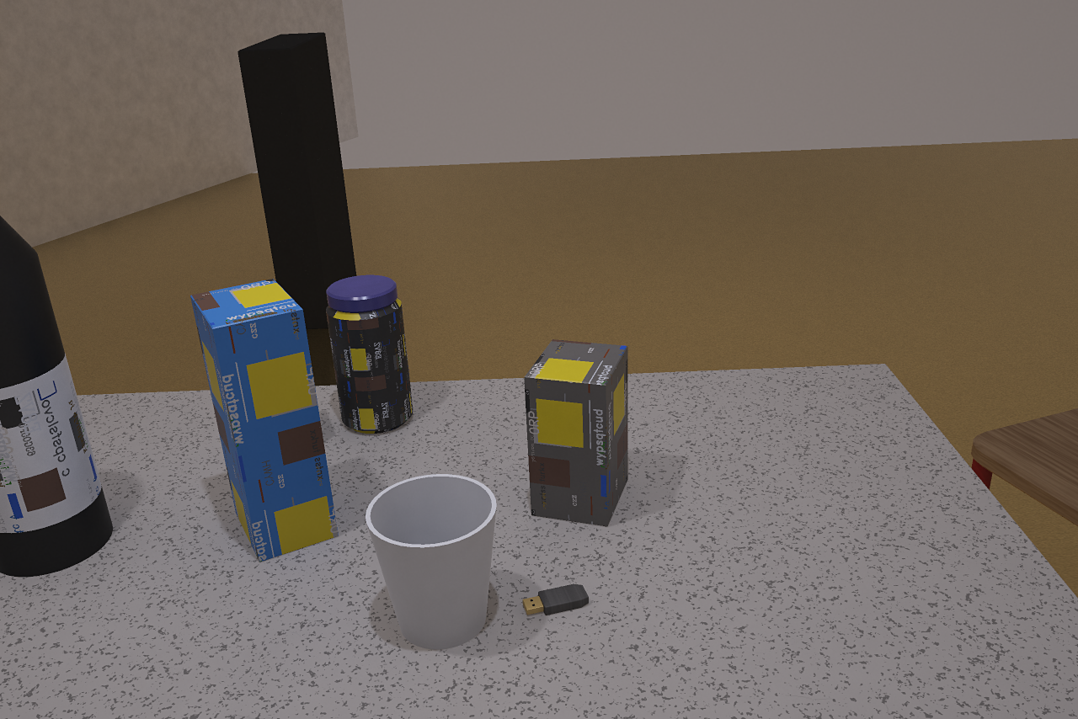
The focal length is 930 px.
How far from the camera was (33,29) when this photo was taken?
12.757 feet

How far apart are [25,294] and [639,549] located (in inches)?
18.65

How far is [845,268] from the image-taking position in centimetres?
335.6

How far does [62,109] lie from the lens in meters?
4.065

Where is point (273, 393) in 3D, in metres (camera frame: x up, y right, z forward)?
(-0.024, -0.190, 0.664)

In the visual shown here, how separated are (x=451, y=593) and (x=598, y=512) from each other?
0.573 ft

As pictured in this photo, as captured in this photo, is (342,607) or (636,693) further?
(342,607)

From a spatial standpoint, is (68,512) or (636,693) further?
(68,512)

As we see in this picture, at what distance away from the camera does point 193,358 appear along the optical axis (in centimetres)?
285.4

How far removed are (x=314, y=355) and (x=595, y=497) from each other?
223.7 centimetres

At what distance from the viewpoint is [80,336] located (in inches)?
120.36

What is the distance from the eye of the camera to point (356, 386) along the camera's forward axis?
2.818 ft

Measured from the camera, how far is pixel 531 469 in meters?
0.729

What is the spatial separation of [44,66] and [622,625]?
4221mm

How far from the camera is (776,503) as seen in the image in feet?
2.461

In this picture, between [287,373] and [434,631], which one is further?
[287,373]

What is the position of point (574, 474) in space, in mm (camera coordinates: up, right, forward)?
(-89, 28, 719)
